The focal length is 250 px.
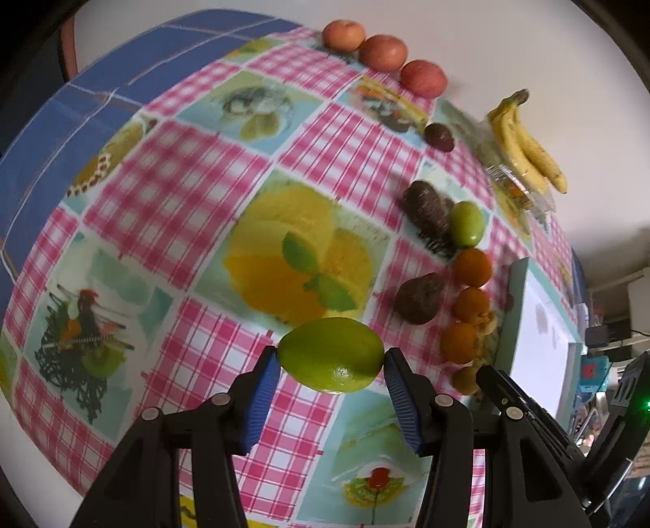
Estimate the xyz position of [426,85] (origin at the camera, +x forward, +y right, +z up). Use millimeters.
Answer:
(267, 149, 306)

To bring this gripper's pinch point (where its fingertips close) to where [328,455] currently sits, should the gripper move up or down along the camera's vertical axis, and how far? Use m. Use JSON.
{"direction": "down", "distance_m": 0.082}

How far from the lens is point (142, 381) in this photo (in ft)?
0.380

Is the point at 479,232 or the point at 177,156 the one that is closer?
the point at 177,156

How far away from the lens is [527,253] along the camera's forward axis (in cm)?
27.9

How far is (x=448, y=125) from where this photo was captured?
0.303 meters

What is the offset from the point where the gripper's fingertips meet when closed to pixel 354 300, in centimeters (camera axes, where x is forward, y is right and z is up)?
(4.8, 1.8, 2.4)

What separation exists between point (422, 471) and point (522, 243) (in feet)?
1.063

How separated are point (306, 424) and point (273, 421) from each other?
0.87 inches

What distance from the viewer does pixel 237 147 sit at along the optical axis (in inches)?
6.87

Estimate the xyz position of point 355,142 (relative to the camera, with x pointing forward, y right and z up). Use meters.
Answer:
(0.217, 0.026, 0.141)

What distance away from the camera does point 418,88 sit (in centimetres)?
27.9

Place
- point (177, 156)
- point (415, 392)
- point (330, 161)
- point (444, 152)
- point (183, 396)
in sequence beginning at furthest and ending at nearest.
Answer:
point (444, 152) > point (330, 161) > point (177, 156) > point (183, 396) > point (415, 392)

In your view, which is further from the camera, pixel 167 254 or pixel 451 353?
pixel 451 353

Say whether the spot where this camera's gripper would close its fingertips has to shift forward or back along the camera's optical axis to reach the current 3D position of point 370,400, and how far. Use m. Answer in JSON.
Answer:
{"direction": "forward", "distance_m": 0.034}

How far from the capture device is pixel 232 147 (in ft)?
0.568

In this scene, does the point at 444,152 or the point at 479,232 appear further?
the point at 444,152

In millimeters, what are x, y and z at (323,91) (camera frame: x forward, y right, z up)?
(222, -6, 222)

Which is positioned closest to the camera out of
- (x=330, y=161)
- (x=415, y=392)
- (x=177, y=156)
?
(x=415, y=392)

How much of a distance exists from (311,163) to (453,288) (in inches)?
6.79

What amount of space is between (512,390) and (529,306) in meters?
0.201

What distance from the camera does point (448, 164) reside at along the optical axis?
0.256 meters

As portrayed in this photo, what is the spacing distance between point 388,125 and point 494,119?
0.189 metres

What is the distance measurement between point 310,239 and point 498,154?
1.021ft

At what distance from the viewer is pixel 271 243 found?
0.167 metres

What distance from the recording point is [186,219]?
5.89 inches

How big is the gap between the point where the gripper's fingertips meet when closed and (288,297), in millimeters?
50
